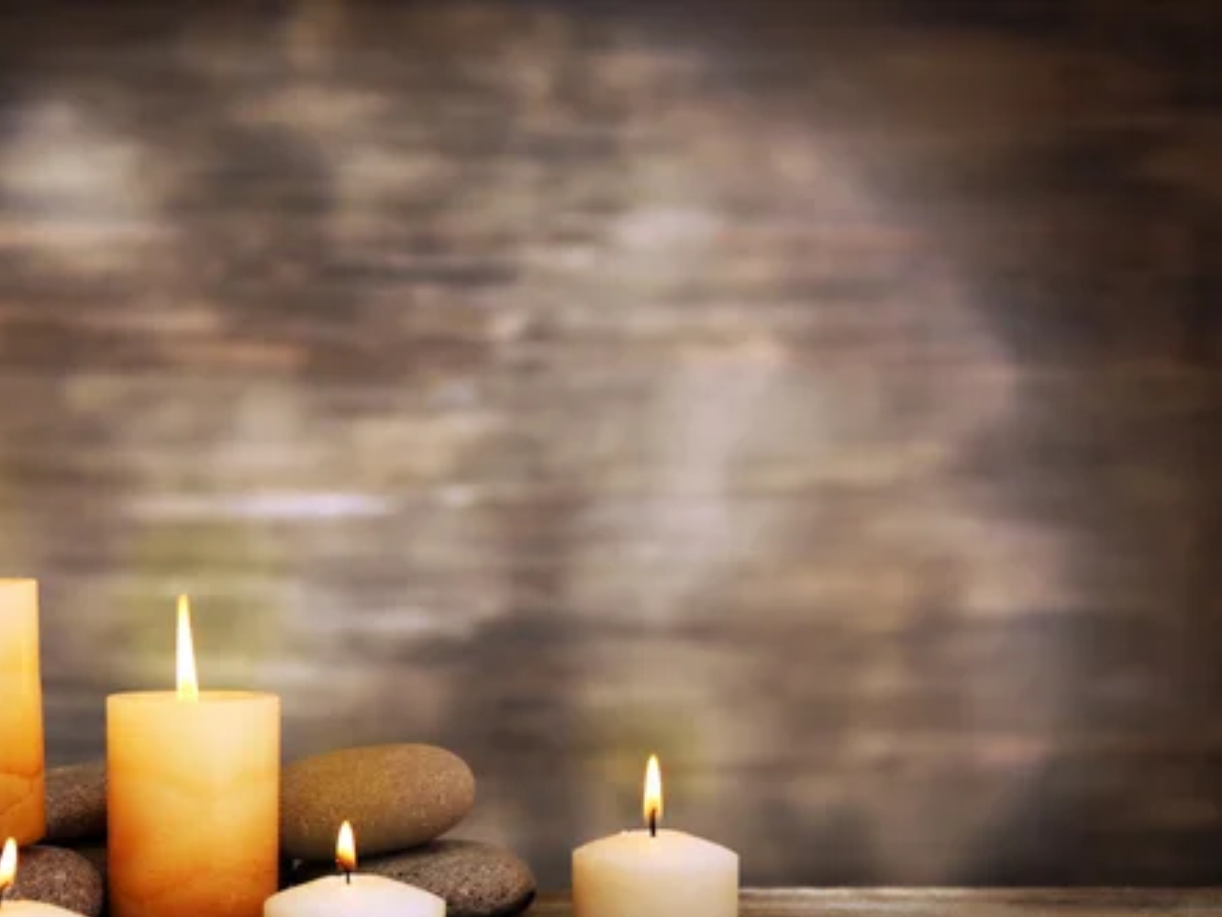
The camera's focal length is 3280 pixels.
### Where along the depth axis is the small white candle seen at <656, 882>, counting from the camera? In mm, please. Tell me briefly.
I'd say 979 mm.

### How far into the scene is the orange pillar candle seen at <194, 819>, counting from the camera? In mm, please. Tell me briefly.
Its depth is about 956 mm.

